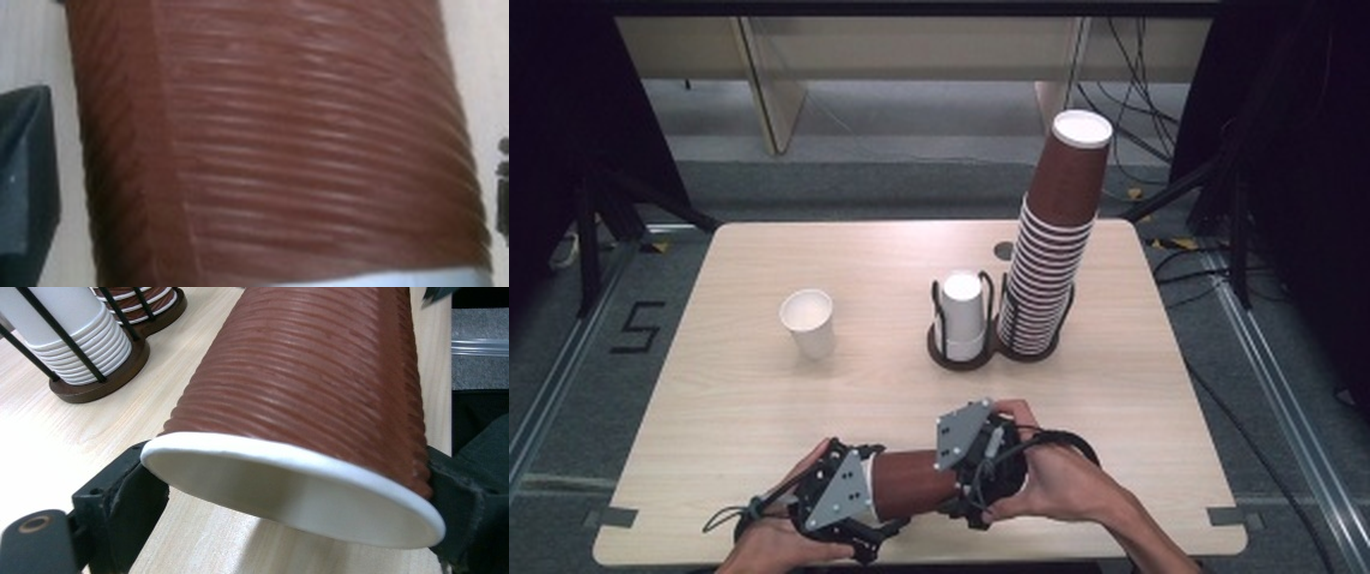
### How far off is the surface at [479, 72] from whoever took this picture? Use inches. Roughly is fine.
8

### Which is farther out, the surface at [27, 83] or the surface at [10, 109]?
surface at [27, 83]

### i need the depth for the surface at [66, 52]
Use inches. Roughly is fine.
7

### From the surface at [498, 61], how far is the surface at [38, 97]? Use inches. Roughly is fine.
7

### What depth does the camera see the surface at [498, 61] at? Use inches. Roughly is fine.
8

### Where along the depth axis is the surface at [38, 97], counting from the camera? Use inches. Roughly is fine.
4

